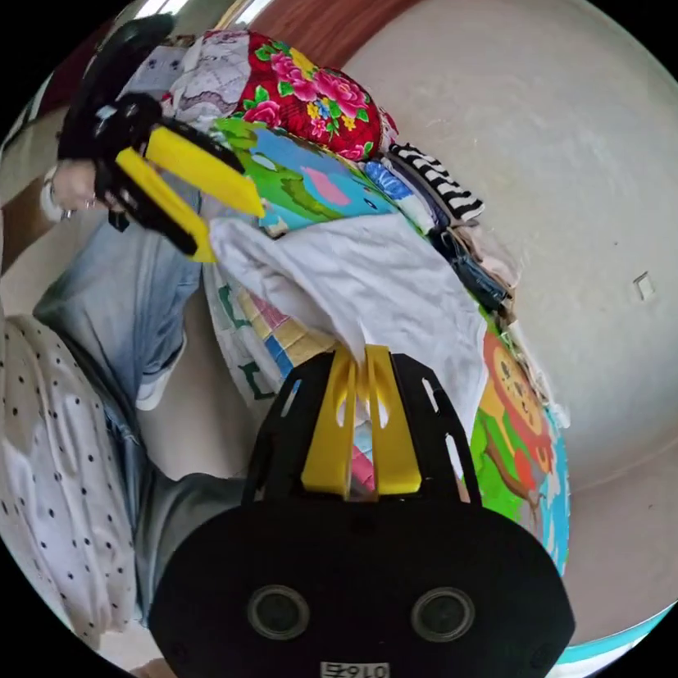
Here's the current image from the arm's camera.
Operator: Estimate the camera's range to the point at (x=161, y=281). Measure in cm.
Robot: Looks like 42.3 centimeters.
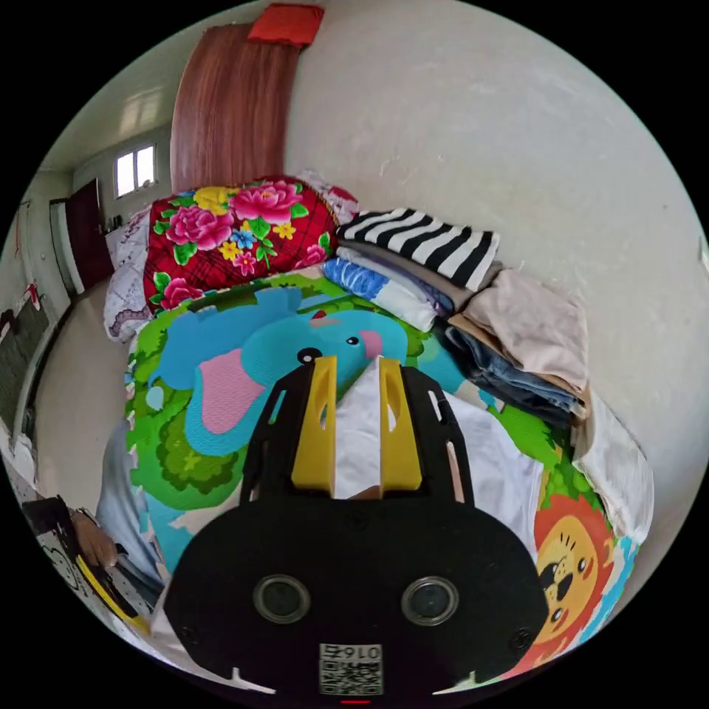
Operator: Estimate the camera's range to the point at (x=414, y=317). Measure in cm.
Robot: Looks like 61.5 centimeters.
